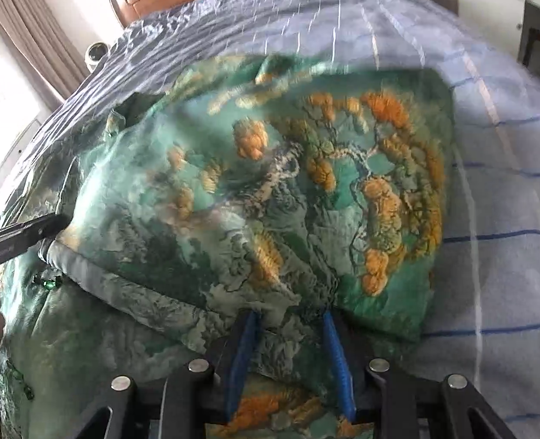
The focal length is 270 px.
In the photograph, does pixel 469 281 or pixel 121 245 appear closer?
pixel 469 281

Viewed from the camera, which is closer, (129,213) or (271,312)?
(271,312)

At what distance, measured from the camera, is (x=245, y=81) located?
204mm

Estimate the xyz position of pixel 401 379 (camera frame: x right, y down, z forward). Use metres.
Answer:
(0.037, 0.045, 0.058)

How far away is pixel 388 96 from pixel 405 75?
0.030 meters

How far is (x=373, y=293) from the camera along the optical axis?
9.4 centimetres

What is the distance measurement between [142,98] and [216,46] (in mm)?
198

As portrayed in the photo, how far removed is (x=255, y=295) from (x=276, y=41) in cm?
38.3

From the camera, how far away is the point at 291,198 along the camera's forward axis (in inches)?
4.51

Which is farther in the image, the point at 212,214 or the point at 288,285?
the point at 212,214

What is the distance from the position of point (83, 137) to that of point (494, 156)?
0.475 metres

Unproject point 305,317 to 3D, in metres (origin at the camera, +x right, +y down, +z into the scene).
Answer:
(0.014, 0.039, 0.100)

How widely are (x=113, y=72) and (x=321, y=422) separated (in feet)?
3.533

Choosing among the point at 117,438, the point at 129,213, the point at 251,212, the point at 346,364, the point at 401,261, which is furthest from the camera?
the point at 129,213

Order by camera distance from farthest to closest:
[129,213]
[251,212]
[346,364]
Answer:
[129,213], [251,212], [346,364]

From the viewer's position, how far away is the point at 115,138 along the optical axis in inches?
8.69

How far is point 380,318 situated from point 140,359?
0.400ft

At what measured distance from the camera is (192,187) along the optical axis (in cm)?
13.5

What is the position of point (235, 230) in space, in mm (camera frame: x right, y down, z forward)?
(-15, 5, 116)

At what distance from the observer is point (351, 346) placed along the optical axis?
7.7 cm

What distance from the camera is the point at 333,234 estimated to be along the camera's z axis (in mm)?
104

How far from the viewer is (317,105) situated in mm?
130

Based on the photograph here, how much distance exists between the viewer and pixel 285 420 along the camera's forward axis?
85 millimetres
